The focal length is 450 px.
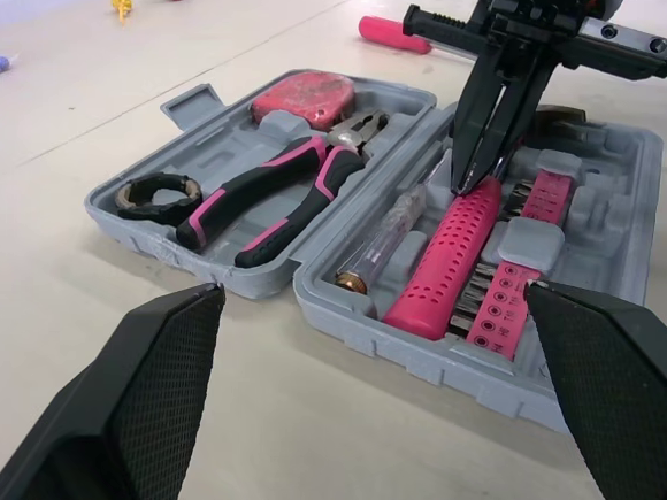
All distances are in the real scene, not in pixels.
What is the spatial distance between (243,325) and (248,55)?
1.118 feet

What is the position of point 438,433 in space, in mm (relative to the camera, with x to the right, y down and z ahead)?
(34, 60, 144)

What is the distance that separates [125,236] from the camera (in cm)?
21.9

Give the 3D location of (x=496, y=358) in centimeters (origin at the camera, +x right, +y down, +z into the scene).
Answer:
(5.3, 3.5, 14.4)

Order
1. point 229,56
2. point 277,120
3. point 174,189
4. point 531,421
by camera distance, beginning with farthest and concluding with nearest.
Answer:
point 229,56, point 277,120, point 174,189, point 531,421

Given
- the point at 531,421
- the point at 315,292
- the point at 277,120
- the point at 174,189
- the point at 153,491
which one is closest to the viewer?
the point at 153,491

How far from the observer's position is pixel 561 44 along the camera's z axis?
19.5cm

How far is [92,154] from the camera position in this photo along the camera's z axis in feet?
1.016

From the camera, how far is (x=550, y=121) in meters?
0.263

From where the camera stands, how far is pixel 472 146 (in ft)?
0.671

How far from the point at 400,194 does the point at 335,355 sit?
0.310 feet

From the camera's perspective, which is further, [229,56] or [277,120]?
[229,56]

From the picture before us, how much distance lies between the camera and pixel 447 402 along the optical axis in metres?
0.154

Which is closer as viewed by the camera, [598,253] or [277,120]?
[598,253]

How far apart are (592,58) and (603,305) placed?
0.540ft

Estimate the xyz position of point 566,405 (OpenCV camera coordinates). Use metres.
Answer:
(0.045, 0.030, 0.085)

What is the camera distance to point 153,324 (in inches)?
2.83

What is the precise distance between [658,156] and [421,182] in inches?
4.88

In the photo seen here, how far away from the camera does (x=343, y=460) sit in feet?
0.460

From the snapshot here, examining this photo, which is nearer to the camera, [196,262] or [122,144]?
[196,262]

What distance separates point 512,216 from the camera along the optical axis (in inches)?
8.21

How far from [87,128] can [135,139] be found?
5.2 cm

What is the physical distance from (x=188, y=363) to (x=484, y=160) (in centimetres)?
16.7
